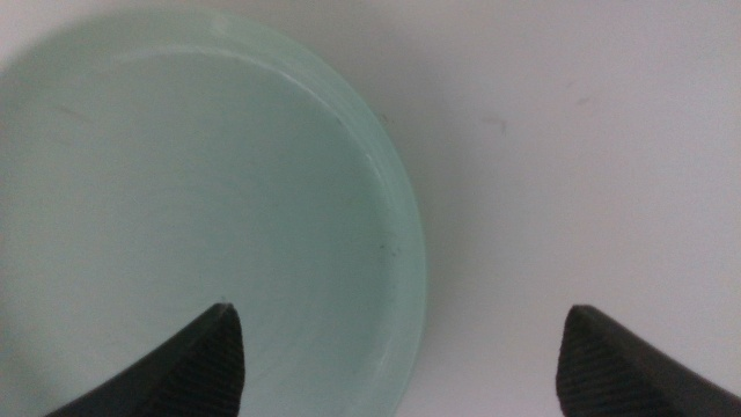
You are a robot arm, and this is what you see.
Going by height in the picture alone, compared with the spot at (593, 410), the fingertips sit higher.
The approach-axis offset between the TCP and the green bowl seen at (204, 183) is 9.2 cm.
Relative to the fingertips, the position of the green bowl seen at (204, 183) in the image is higher.
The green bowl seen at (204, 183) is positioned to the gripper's left.
